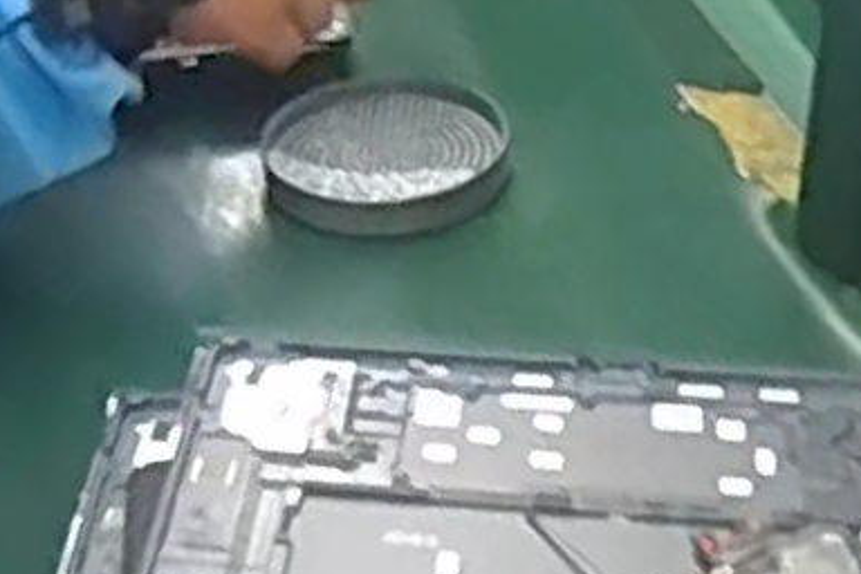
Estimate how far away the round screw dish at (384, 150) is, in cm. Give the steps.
Edges: (259, 158), (510, 158)
Physical size ≈ 12.0 cm
Apparent size = 510 - 259 = 251 px
Focal length ≈ 1620 px
Distance from the camera = focal length * physical size / apparent size = 1620 * 12.0 / 251 = 77.5 cm
